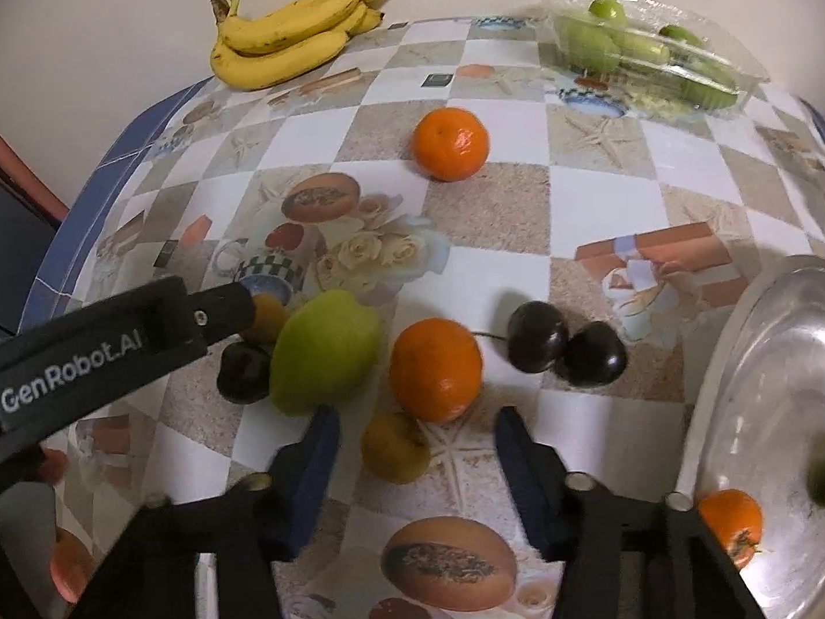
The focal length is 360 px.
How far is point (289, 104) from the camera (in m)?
0.259
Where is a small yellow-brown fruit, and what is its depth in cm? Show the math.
Position in the image: (393, 446)
Edges: (360, 448), (429, 448)
Span in pixels = 429 - 360 = 69 px
Real span ~ 2.4 cm
Distance = focal length * real span / span in pixels = 360 * 2.4 / 69 = 12.5 cm
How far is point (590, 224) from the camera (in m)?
0.156
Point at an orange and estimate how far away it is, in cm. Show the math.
Position in the image: (436, 365)
Edges: (433, 422), (438, 318)
Span in pixels = sqrt((438 - 433)**2 + (422 - 318)**2) = 104 px
Real span ~ 3.6 cm
Distance = focal length * real span / span in pixels = 360 * 3.6 / 104 = 12.5 cm
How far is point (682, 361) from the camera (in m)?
0.123
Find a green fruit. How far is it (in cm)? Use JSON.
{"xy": [326, 346], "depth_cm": 12.5}
